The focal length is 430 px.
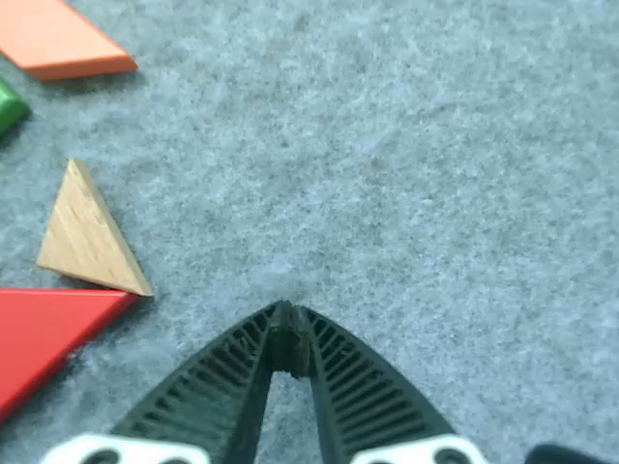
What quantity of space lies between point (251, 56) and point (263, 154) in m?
0.035

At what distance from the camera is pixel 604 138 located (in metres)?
0.147

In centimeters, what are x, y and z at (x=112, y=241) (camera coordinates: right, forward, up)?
(-6.2, 13.2, -0.3)

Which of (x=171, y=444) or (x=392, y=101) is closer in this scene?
(x=171, y=444)

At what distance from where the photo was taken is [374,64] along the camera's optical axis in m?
0.149

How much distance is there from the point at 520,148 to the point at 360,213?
0.058 meters

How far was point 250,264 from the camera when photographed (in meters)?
0.140

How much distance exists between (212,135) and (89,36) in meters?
0.050

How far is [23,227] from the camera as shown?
5.58 inches

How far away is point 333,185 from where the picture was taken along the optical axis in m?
0.144

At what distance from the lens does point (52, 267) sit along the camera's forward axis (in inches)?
5.12

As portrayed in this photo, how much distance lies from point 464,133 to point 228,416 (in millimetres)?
114

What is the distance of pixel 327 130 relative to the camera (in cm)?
14.6

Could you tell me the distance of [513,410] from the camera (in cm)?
13.4

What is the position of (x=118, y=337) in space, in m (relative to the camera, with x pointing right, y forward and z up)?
(-0.063, 0.137, -0.033)

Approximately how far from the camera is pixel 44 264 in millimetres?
130

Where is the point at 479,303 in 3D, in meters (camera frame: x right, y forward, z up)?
(0.051, 0.139, -0.022)

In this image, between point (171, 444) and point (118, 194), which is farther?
point (118, 194)

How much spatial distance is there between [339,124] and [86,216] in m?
0.085

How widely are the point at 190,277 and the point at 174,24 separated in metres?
0.088
